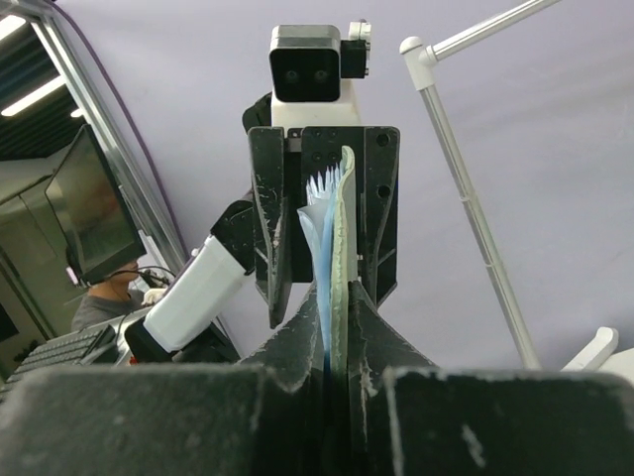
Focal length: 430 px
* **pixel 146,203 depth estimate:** 78.0 cm.
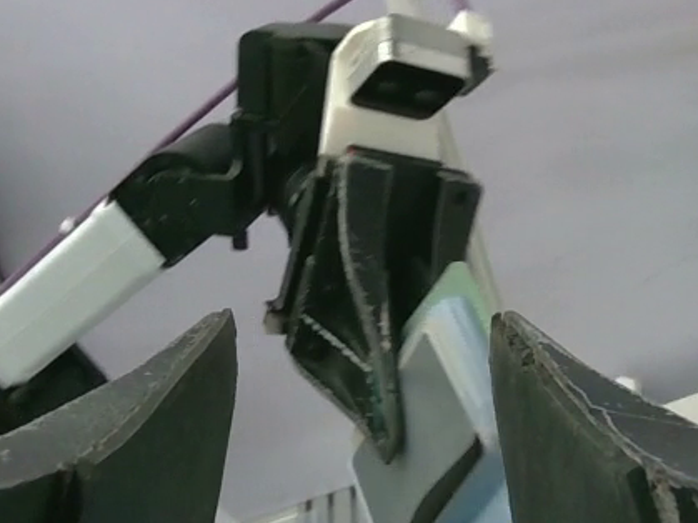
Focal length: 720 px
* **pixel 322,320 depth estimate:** 32.3 cm.
